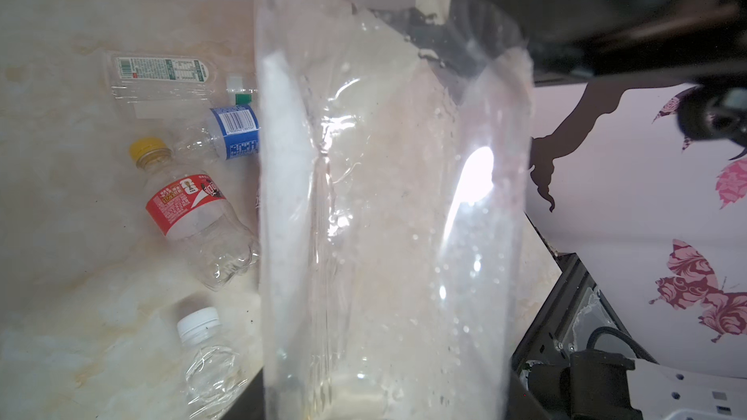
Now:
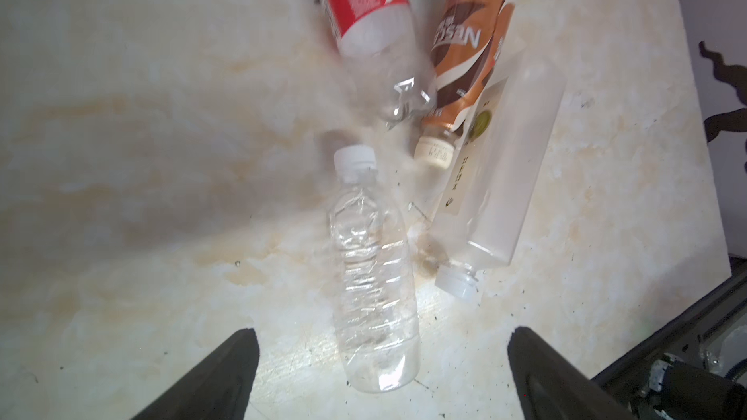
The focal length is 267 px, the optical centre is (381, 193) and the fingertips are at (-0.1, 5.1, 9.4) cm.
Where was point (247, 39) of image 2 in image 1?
[83, 257]
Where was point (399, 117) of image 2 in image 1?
[224, 280]
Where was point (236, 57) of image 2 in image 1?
[73, 273]
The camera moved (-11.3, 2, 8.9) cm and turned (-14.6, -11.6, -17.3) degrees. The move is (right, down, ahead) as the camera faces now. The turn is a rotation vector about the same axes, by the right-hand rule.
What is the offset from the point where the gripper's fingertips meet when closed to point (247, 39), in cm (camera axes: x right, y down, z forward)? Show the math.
Match in image 1: (83, 257)
Lens distortion: small, but non-square pixels can throw off triangulation
Depth by eye: about 20.3 cm
Right of the camera: about -10.2 cm
Down from the camera: about -10.9 cm
From the fingertips = (right, down, depth) - fingertips = (-10.2, -10.9, 20.3) - (-0.1, 5.1, 9.4) = (-10.1, -16.0, 10.9) cm
Is that point where the fingertips would close? no
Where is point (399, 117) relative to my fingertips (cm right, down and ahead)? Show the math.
Match in image 1: (224, 280)
Lens distortion: small
Corrected for the turn = (224, 280) rotated by (14.6, 11.6, 17.3) degrees = (286, 169)
Shift in x = 286 - 399 = -113 px
Pixels from centre = 286 - 381 = -95 px
Depth = (focal length * move right - pixels from centre * move ahead) / shift = (267 * (-11.3) - (-95) * 8.9) / (-113) = (-3017.1 - (-845.5)) / (-113) = -2171.6 / (-113) = 19.2 cm
Right of the camera: about 1.3 cm
Down from the camera: about -5.1 cm
From the fingertips = (right, down, depth) - fingertips = (1.3, -5.1, 19.2) - (-0.1, 5.1, 9.4) = (1.4, -10.2, 9.8) cm
Is that point where the fingertips would close? no
